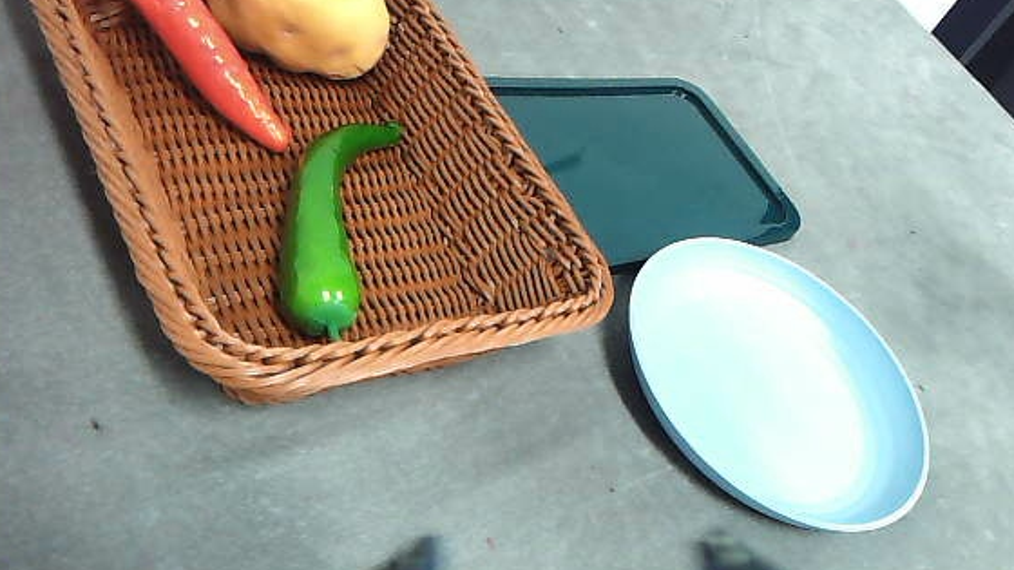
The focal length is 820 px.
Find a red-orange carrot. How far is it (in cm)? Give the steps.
Pixel: (198, 40)
Edges: (176, 62), (220, 25)
Size in the image = sqrt((220 - 176)**2 + (62 - 25)**2) = 57 px
Real size ~ 2.7 cm
Distance from the camera = focal length * real size / size in the image = 820 * 2.7 / 57 = 38.8 cm
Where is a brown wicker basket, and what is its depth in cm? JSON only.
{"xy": [145, 232], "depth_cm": 29.1}
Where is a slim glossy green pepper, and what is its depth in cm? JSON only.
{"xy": [319, 234], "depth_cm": 34.9}
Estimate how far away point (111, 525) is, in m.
0.290
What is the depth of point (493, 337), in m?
0.333
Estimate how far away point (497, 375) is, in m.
0.405
